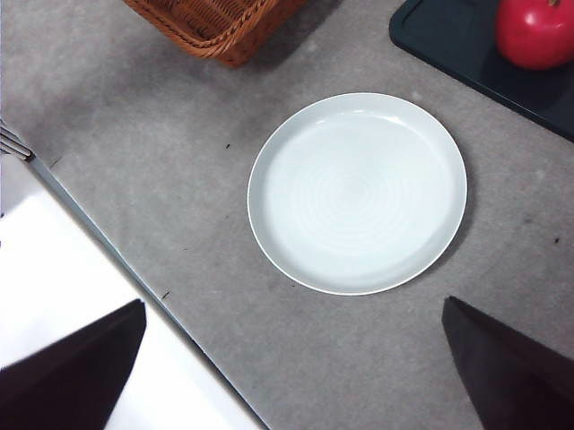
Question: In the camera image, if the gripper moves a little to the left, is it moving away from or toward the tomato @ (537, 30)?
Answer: Away from.

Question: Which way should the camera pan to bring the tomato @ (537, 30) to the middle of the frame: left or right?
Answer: Right.

